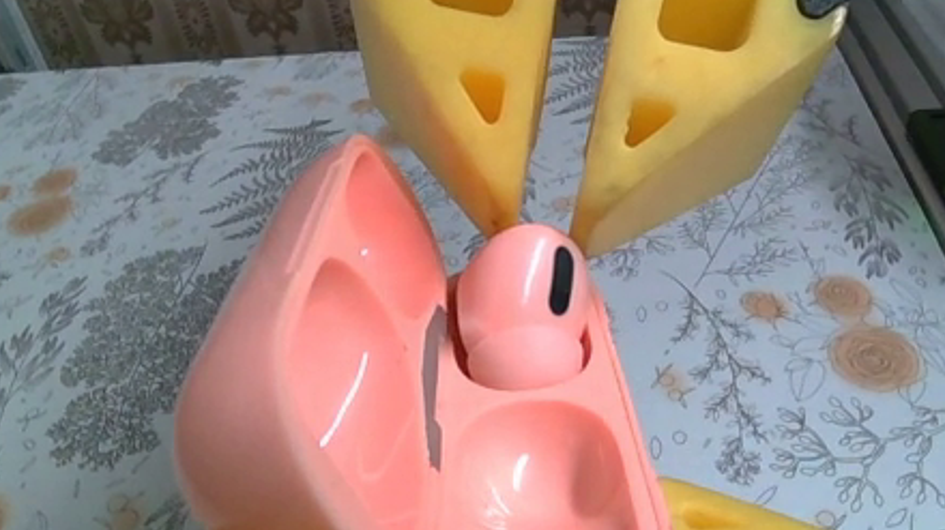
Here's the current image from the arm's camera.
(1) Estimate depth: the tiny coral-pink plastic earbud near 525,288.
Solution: I'd estimate 8.8 centimeters.
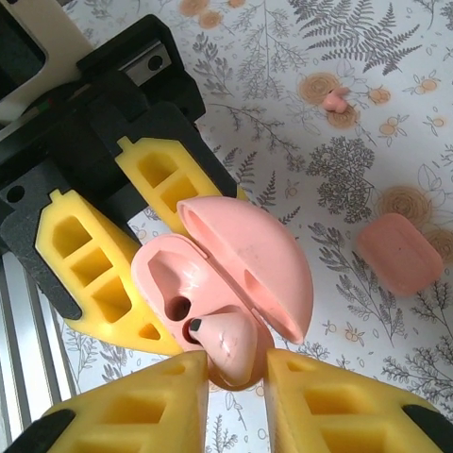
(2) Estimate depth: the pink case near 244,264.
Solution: I'd estimate 8.6 centimeters.
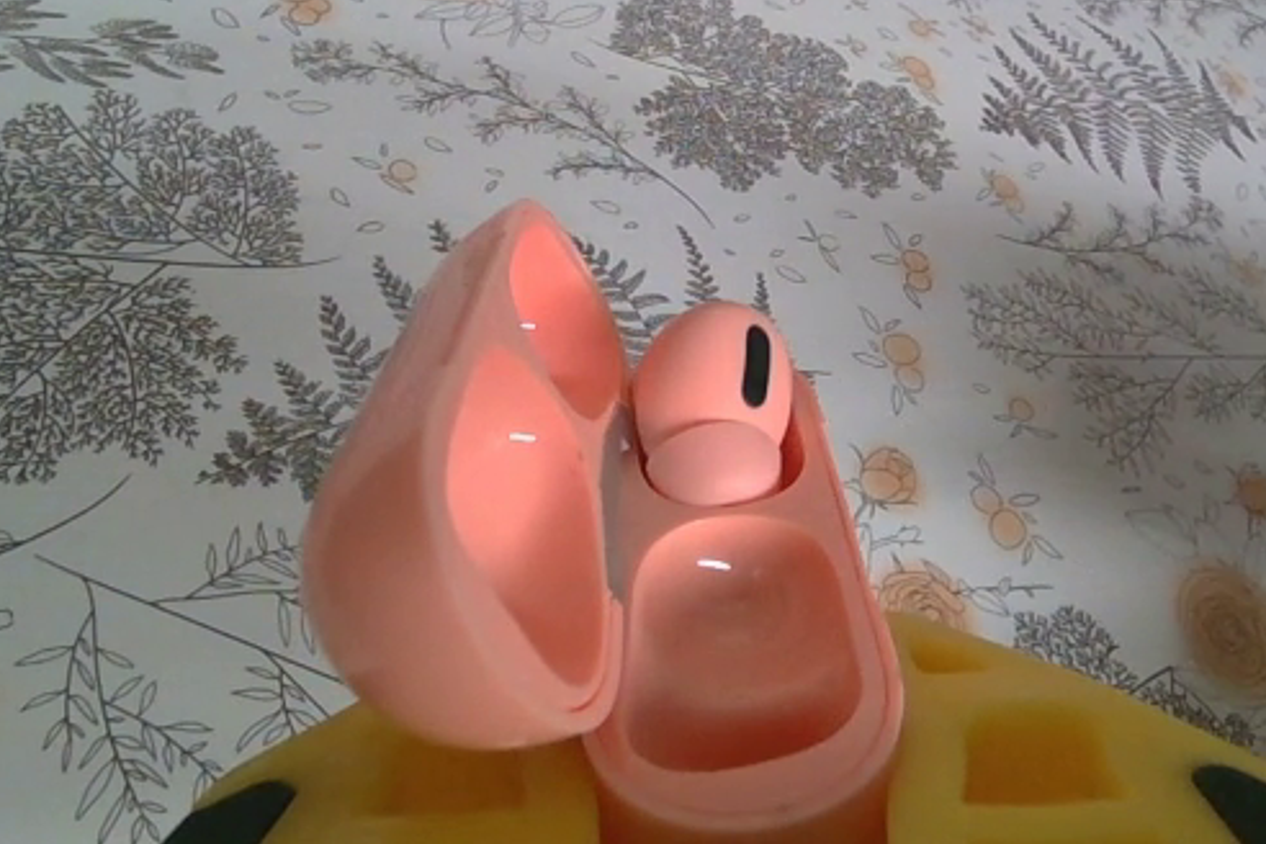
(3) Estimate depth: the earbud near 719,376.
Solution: I'd estimate 8.8 centimeters.
